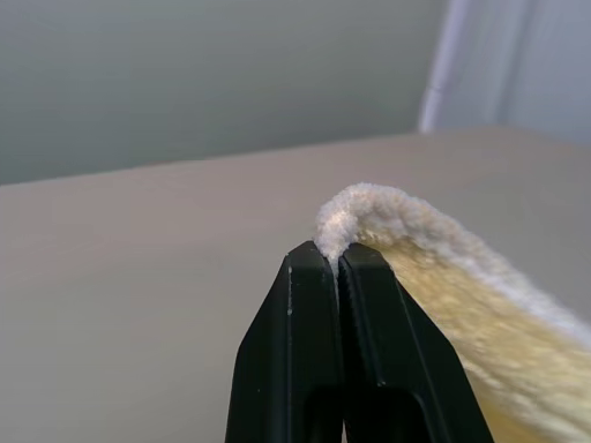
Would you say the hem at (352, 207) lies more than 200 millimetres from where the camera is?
no

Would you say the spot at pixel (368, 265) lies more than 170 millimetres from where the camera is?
no

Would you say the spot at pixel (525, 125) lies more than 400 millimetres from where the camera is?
yes

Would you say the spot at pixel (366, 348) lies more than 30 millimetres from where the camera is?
yes

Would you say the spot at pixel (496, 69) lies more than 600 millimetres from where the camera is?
yes

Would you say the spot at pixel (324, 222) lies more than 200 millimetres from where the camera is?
no

